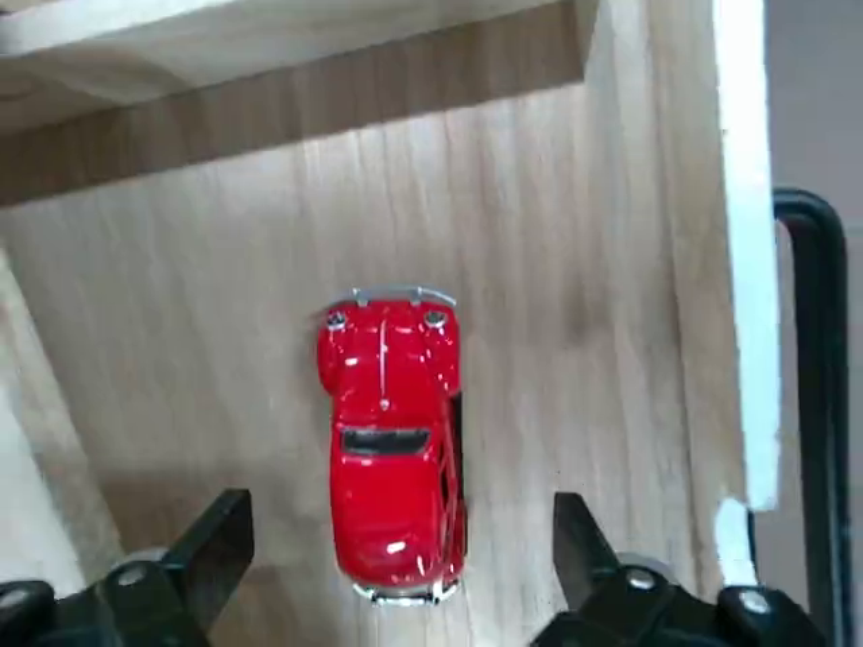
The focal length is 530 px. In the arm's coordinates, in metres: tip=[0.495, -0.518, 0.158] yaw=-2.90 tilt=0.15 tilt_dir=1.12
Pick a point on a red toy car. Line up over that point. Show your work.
Red toy car: at (390, 453)
Spot straight below the gripper: (406, 500)
Offset right in the image ≈ -0.003 m
Offset up in the image ≈ 0.018 m
Image right, in the arm's axes = (cos(yaw), sin(yaw)) = (cos(-2.90), sin(-2.90)) = (-0.971, -0.239)
Image up, in the arm's axes = (-sin(yaw), cos(yaw)) = (0.239, -0.971)
Move = offset right · image right + offset up · image up = -0.003 · (-0.971, -0.239) + 0.018 · (0.239, -0.971) = (0.007, -0.017) m
Target = tip + move = (0.495, -0.518) + (0.007, -0.017) = (0.502, -0.535) m
Distance to move = √(0.007² + (-0.017)²) = 0.018 m
Lined up to begin with (within 0.02 m)? 0.018 < 0.02, so yes
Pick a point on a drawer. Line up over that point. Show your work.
Drawer: at (540, 268)
Spot straight below the gripper: (406, 500)
Offset right in the image ≈ 0.039 m
Offset up in the image ≈ 0.066 m
Image right, in the arm's axes = (cos(yaw), sin(yaw)) = (cos(-2.90), sin(-2.90)) = (-0.971, -0.239)
Image up, in the arm's axes = (-sin(yaw), cos(yaw)) = (0.239, -0.971)
Move = offset right · image right + offset up · image up = 0.039 · (-0.971, -0.239) + 0.066 · (0.239, -0.971) = (-0.022, -0.073) m
Target = tip + move = (0.495, -0.518) + (-0.022, -0.073) = (0.473, -0.591) m
Distance to move = √((-0.022)² + (-0.073)²) = 0.076 m
Lined up to begin with (within 0.02 m)? 0.076 ≥ 0.02, so no
